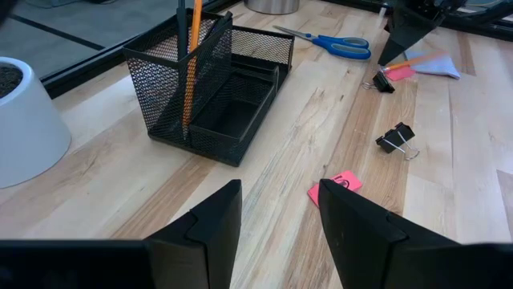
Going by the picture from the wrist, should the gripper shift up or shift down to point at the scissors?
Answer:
Go up to aim at the scissors.
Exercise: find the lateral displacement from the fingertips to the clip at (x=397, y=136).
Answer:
13.6 cm right, roughly.
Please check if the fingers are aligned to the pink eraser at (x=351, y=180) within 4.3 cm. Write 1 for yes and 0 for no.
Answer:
0
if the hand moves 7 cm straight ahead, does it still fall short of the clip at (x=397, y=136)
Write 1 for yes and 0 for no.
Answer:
1
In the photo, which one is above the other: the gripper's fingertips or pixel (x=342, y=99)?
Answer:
Pixel (x=342, y=99) appears above the gripper's fingertips in the photo.
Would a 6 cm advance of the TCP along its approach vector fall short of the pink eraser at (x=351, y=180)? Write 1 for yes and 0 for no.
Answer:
1
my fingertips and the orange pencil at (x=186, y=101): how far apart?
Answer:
Looks like 15.2 cm.
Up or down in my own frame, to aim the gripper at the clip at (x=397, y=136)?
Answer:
In the tool frame, pointing straight at the clip at (x=397, y=136) requires the gripper to move down.
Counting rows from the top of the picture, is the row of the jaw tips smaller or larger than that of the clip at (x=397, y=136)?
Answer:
The row number is larger for the jaw tips.
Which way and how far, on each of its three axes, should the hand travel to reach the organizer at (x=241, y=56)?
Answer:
The move is 3.7 cm left, 5.1 cm up and 32.4 cm forward.
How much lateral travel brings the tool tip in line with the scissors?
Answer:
Best guess: 14.3 cm right.
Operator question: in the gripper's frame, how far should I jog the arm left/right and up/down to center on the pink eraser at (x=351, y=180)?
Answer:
To line the gripper up with the pink eraser at (x=351, y=180) in its own frame, it should move 7.8 cm right and 5.8 cm down.
